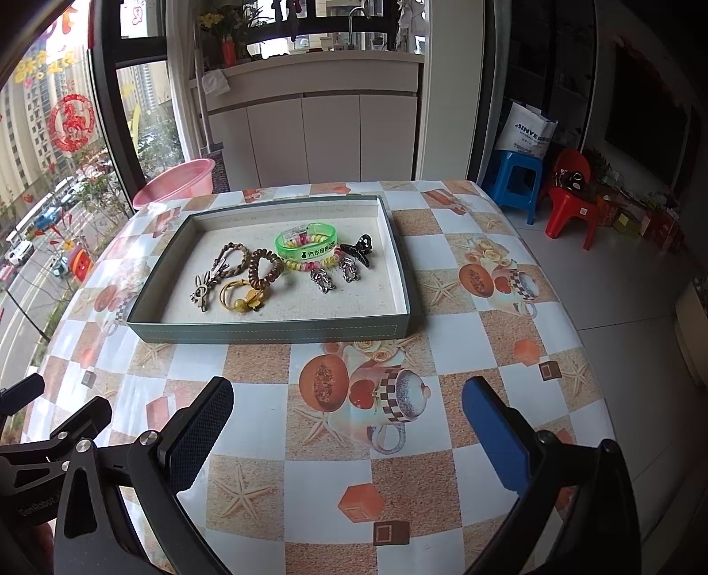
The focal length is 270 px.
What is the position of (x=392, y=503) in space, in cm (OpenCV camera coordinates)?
(3.2, 14.2, 15.2)

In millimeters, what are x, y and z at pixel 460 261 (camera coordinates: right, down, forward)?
(139, -50, 311)

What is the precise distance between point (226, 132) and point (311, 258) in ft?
4.348

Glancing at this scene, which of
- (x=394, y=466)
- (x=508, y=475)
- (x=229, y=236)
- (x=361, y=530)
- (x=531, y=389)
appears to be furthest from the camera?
(x=229, y=236)

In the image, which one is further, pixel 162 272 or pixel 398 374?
pixel 162 272

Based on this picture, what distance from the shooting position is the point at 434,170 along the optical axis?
4.023 ft

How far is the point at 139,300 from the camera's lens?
0.242 metres

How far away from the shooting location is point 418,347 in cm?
23.8

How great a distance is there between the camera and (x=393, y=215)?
380mm

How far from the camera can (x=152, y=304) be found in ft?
0.868

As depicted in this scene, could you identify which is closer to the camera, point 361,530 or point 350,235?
point 361,530

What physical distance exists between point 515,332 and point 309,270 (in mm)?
231

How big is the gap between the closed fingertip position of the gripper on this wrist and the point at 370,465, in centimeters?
9.4

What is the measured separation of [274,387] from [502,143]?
1571 mm

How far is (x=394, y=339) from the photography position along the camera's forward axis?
9.64 inches

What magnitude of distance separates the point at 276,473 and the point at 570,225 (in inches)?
87.65

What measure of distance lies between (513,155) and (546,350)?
55.74 inches

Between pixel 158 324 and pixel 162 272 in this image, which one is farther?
pixel 162 272

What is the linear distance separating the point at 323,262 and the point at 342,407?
15.7cm

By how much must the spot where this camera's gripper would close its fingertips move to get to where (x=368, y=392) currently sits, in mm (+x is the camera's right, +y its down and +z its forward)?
(16, 37, 82)

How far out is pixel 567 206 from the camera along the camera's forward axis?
1.120 metres

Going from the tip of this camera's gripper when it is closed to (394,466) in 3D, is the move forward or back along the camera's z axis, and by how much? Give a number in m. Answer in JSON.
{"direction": "forward", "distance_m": 0.041}

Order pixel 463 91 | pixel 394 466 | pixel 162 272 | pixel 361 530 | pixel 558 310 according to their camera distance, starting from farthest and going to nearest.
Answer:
1. pixel 463 91
2. pixel 162 272
3. pixel 558 310
4. pixel 394 466
5. pixel 361 530

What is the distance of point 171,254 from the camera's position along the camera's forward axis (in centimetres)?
31.0

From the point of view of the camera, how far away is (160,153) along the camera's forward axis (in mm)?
1053

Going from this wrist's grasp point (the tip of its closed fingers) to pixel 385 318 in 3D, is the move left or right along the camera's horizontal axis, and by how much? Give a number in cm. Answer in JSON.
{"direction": "right", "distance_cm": 3.0}

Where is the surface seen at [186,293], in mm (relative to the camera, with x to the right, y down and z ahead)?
(-193, -10, 287)
